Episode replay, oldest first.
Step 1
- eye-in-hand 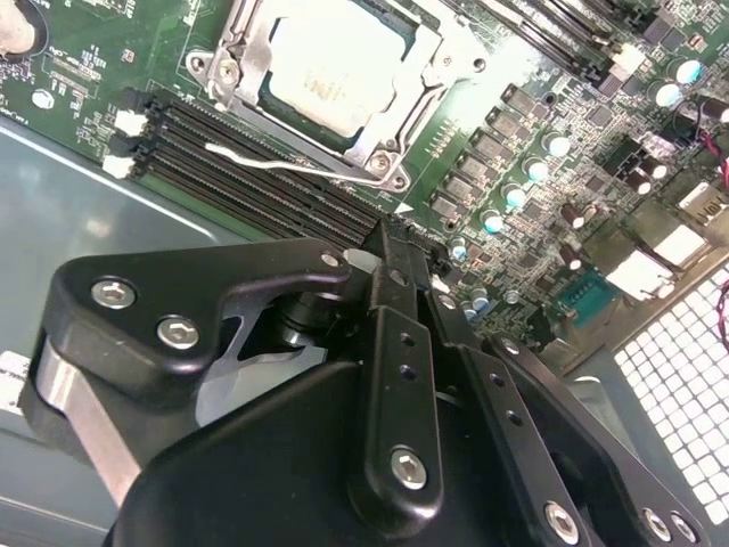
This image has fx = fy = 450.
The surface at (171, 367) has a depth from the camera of 6.5 cm.
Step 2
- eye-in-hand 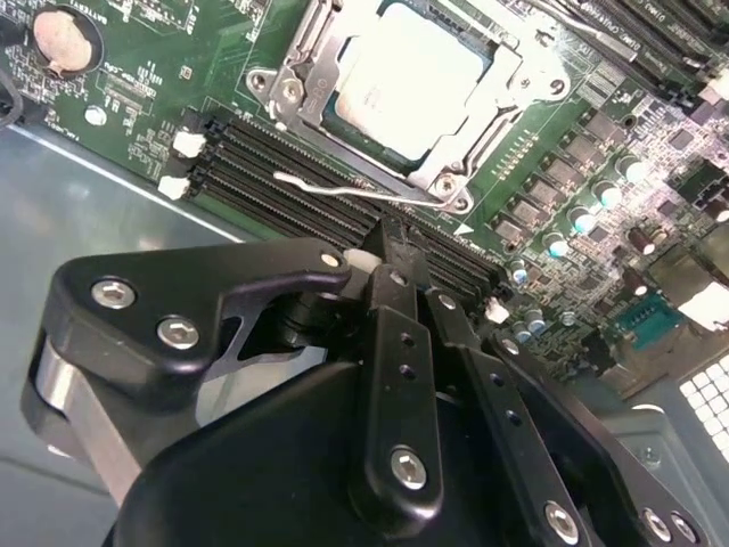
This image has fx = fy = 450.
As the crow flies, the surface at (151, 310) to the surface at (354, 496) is 4.1 cm.
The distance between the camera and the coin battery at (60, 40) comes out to 15.9 cm.
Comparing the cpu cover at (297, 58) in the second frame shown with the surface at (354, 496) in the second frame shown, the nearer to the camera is the surface at (354, 496) in the second frame shown.
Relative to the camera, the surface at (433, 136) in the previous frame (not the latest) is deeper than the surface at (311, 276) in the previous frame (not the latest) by 8.7 cm.
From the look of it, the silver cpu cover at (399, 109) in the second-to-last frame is 17.7 cm from the camera.
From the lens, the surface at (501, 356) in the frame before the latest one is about 11.1 cm away.
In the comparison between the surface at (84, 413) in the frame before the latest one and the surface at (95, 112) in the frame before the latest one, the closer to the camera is the surface at (84, 413) in the frame before the latest one.
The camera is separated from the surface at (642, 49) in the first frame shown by 15.8 cm.
